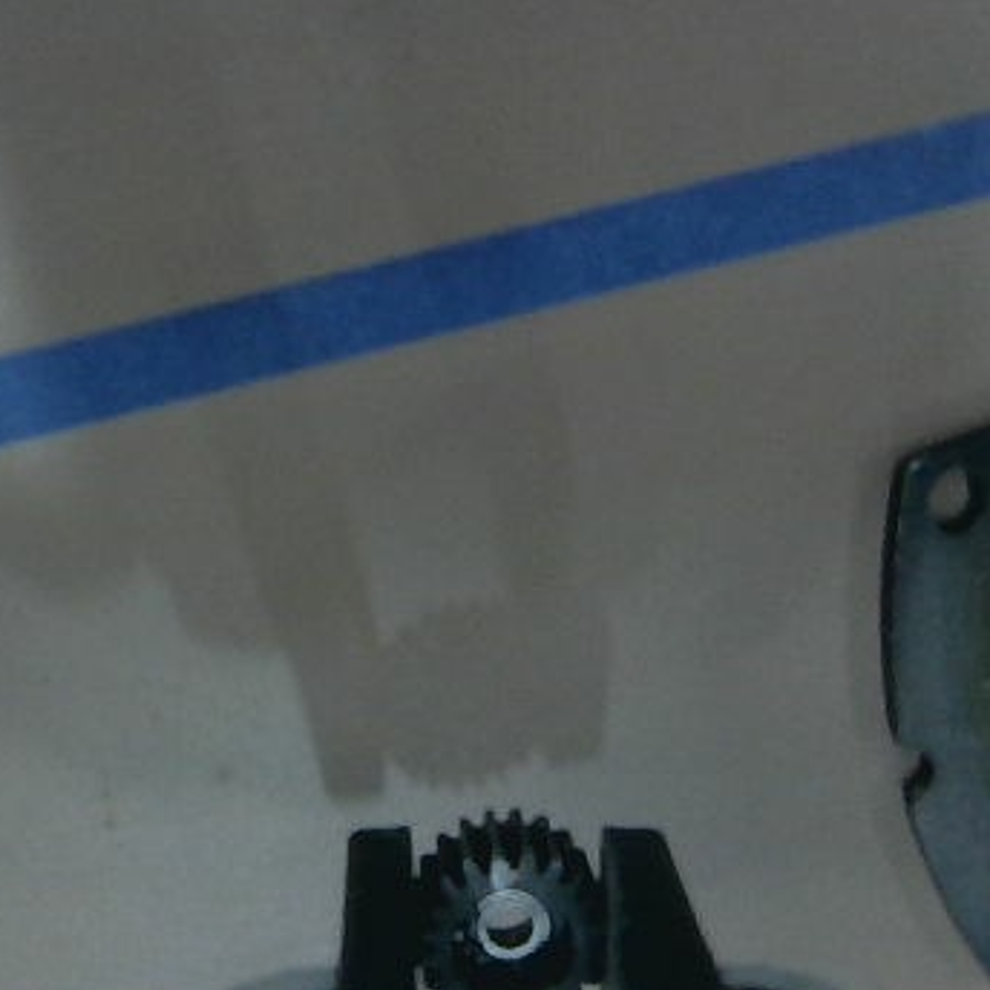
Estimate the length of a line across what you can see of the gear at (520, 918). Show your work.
Actual span ≈ 1.8 cm
Edge pixels: (428, 921), (601, 916)
Span in pixels = √((601 − 428)² + (921 − 916)²) = 173 px
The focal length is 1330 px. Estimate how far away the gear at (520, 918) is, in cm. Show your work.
Depth = focal length × actual span ÷ span in pixels = 1330 × 1.8 ÷ 173 = 13.8 cm
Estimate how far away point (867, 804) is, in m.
0.182
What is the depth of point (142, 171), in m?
0.139
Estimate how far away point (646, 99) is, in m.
0.144
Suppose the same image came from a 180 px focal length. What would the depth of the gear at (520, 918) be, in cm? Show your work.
Depth = focal length × actual span ÷ span in pixels = 180 × 1.8 ÷ 173 = 1.9 cm
